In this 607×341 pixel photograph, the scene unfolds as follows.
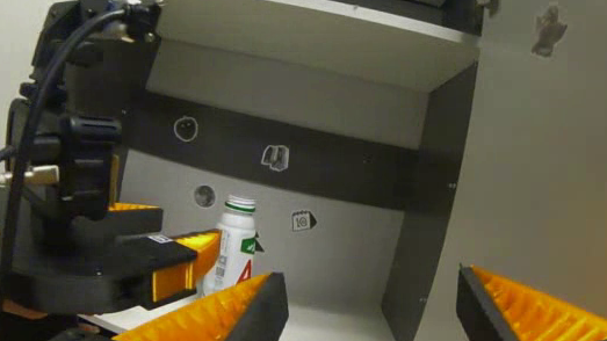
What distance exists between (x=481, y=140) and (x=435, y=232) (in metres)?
0.158

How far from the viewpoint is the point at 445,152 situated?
42.1 centimetres

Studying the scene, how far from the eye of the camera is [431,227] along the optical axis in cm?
42.9

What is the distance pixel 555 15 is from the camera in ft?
0.609

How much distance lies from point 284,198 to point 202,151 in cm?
15.8

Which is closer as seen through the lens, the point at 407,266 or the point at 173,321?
the point at 173,321

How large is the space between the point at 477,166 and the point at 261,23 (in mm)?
311

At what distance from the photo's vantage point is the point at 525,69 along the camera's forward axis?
8.95 inches

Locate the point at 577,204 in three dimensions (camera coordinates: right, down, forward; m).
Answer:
(0.142, 0.028, 0.157)

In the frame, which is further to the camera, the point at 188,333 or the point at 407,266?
the point at 407,266

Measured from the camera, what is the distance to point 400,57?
41.9cm

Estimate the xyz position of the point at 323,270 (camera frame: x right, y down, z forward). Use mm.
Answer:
(27, 188, 591)

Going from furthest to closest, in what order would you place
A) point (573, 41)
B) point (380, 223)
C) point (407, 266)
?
point (380, 223)
point (407, 266)
point (573, 41)

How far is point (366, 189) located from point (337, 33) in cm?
28.5

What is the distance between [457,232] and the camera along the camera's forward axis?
12.23 inches

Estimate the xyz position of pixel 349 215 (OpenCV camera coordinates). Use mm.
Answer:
(71, 81, 578)

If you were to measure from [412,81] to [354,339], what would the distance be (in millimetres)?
434

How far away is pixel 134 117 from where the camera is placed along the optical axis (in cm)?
59.3

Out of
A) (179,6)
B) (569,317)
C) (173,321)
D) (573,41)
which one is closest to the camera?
(569,317)

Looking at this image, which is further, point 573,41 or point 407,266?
point 407,266

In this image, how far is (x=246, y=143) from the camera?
1.908 feet

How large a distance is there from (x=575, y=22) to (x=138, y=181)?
64.7 centimetres

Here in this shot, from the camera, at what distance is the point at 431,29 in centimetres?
33.1
